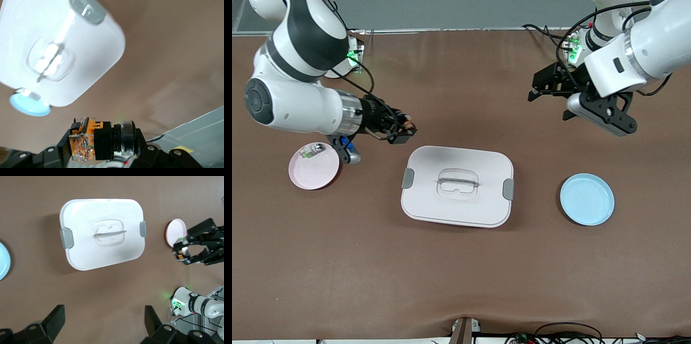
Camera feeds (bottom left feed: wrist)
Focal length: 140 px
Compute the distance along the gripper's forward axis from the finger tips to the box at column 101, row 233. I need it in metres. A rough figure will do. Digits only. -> 0.32
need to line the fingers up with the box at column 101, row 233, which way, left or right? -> left
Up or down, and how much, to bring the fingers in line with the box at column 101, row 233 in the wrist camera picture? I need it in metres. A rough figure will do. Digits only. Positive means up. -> +0.13
